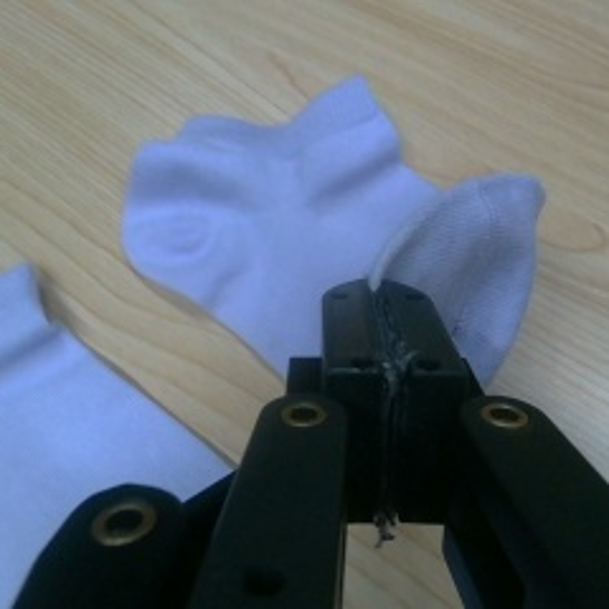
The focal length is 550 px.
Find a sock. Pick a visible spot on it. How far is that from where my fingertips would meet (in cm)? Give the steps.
Where the fingertips would meet: pixel (359, 336), depth ≈ 11.2 cm
Sock: pixel (267, 211), depth ≈ 18.3 cm
Ahead = object depth - fingertip depth = 18.3 - 11.2 = 7.1 cm
Right of the fingertips ≈ -2.5 cm
Down from the fingertips ≈ -3.7 cm
Straight-line distance = sqrt(ahead^2 + right^2 + down^2) = sqrt(7.1^2 + (-2.5)^2 + (-3.7)^2) = 8.4 cm
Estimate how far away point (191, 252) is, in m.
0.179
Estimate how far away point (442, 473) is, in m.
0.079
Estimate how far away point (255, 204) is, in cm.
18.4
